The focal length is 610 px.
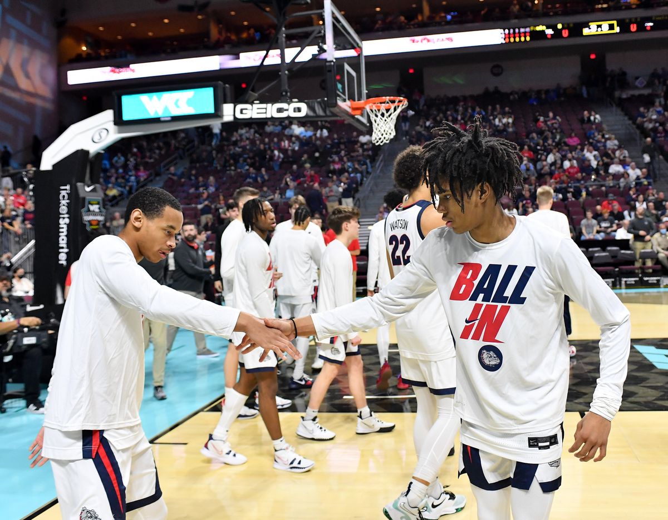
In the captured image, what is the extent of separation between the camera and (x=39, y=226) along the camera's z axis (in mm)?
6832

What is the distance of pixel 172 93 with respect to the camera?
6.97 meters

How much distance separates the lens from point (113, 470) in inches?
88.8

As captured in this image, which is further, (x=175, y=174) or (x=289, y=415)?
(x=175, y=174)

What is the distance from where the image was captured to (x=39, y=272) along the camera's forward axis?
694 centimetres

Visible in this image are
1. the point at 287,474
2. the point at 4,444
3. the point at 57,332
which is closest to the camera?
the point at 287,474

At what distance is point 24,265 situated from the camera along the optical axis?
42.2ft

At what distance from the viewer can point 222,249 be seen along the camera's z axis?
6488mm

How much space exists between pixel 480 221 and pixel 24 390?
560cm

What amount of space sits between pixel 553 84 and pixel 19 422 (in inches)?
953

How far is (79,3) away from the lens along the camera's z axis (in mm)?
25156

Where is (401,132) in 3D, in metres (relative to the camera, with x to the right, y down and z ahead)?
(2.46, -4.64, 22.38)

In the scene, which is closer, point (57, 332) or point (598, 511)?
point (598, 511)

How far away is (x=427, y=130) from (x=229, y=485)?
19383 millimetres

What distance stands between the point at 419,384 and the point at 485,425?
154cm

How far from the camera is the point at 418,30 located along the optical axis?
74.7ft

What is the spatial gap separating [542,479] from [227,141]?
2438cm

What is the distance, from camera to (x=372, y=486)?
3896 millimetres

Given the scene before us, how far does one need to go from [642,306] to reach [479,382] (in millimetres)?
9722

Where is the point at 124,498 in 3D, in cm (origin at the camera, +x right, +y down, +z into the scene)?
(-78, 88, 227)

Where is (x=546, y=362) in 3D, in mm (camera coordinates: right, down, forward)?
(719, 347, 2080)

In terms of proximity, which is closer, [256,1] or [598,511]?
[598,511]

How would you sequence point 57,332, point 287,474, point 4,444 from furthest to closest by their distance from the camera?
point 57,332
point 4,444
point 287,474
